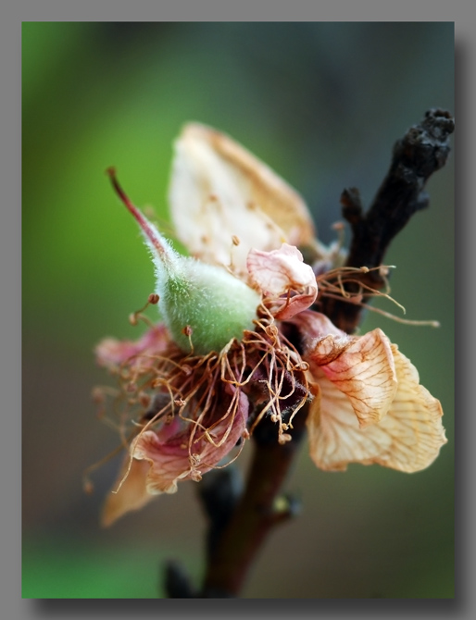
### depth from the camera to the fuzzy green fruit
7.1 cm

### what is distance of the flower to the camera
7.1 cm

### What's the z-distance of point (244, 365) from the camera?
7.0 cm

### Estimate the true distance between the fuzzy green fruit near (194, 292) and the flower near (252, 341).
0.5 cm

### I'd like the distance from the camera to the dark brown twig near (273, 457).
8.1 cm

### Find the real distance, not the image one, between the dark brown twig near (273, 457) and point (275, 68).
4.8 cm

